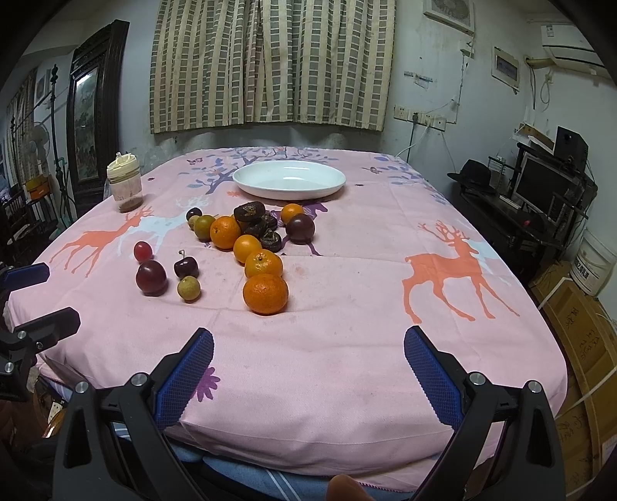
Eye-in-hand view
(1) Hit the small round yellow-green fruit at [189, 289] sideways toward the farthest side edge of the frame. Which way is that, left or right?
Options: left | right
Solution: right
(2) Which direction, right or left, would a camera pan that heads toward the small round yellow-green fruit at [189, 289]?
Options: right | left
Solution: left
